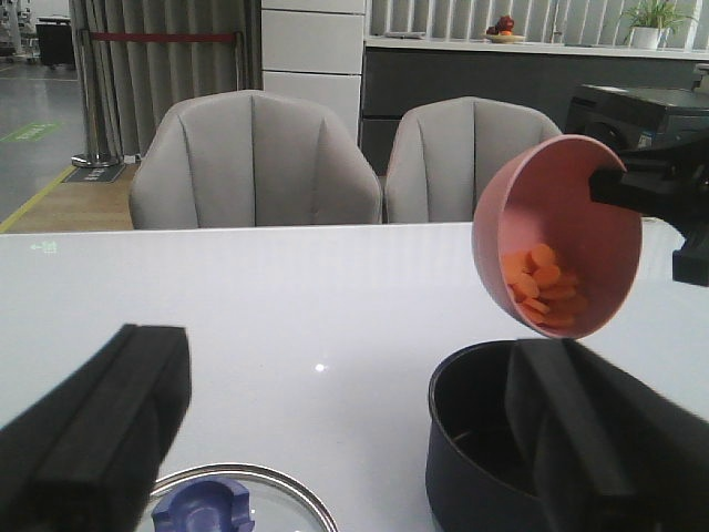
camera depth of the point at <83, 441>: 7 cm.
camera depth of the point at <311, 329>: 61 cm.
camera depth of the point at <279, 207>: 116 cm.
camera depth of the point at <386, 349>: 58 cm.
